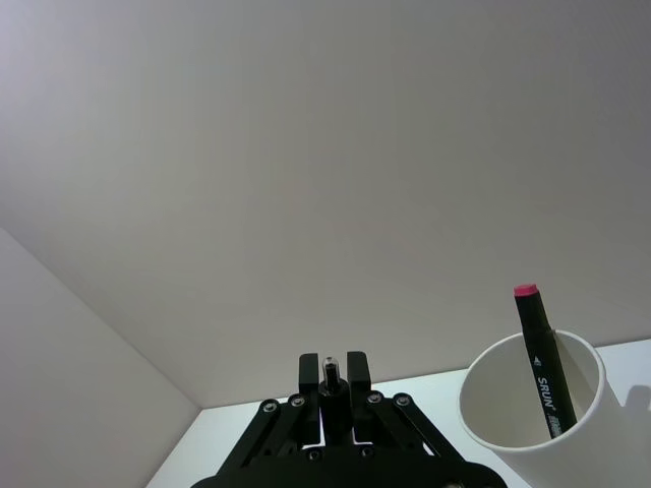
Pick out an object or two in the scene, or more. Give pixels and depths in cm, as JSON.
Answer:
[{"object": "red-capped marker", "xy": [542, 362], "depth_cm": 25.2}]

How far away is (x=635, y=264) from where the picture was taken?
0.306 m

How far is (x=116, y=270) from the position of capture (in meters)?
0.668

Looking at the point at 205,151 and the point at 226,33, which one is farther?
the point at 205,151

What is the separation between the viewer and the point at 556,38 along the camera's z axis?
23.8cm

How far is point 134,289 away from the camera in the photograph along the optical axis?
0.684 m

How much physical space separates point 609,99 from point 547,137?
4.0 cm

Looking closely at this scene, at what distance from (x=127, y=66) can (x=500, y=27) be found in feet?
1.089

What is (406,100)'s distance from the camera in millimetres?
299

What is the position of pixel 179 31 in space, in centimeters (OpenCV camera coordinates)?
(-12.2, -18.2, 33.9)

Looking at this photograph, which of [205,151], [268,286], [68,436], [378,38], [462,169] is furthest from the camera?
[68,436]

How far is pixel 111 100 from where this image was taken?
0.421 metres

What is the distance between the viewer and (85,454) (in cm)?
70.3

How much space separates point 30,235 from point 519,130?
810mm

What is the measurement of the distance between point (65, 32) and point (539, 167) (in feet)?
1.466

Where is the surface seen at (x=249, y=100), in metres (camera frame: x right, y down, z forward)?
(-0.064, -0.128, 0.354)

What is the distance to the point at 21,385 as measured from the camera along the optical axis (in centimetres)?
67.4

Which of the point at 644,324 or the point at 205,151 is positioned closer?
the point at 644,324
